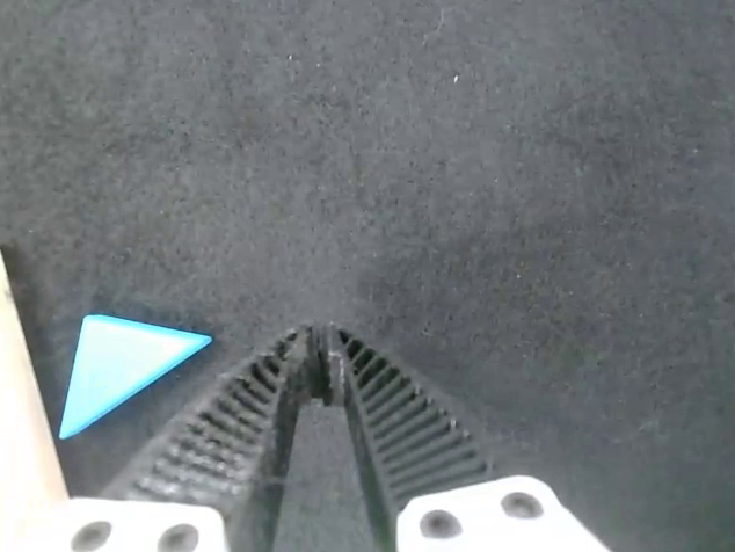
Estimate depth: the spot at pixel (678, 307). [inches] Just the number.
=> 5.6
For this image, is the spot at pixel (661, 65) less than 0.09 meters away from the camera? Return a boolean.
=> false
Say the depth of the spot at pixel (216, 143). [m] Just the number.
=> 0.151
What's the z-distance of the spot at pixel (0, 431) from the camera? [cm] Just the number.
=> 14.9
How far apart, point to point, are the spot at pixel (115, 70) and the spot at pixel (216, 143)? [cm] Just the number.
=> 3.7
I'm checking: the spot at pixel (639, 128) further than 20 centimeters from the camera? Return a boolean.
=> false
